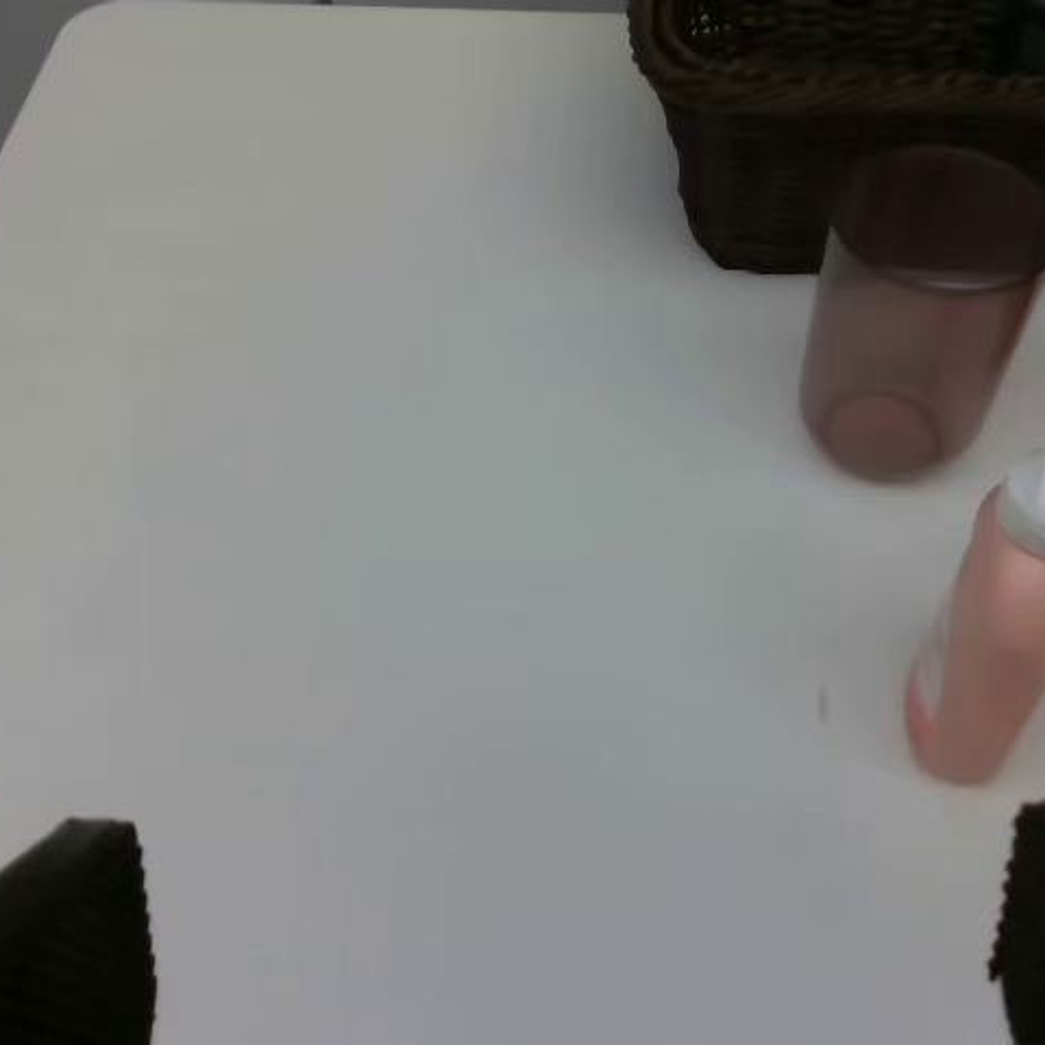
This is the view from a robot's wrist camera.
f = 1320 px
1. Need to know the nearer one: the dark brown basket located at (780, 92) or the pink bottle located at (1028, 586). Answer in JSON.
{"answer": "pink bottle"}
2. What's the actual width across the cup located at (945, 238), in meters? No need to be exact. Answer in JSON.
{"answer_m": 0.06}
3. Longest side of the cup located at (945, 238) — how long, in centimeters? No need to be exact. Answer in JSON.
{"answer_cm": 11}
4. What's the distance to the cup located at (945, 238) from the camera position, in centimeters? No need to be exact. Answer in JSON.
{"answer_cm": 40}
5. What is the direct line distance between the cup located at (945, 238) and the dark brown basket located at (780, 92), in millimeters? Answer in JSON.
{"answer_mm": 88}
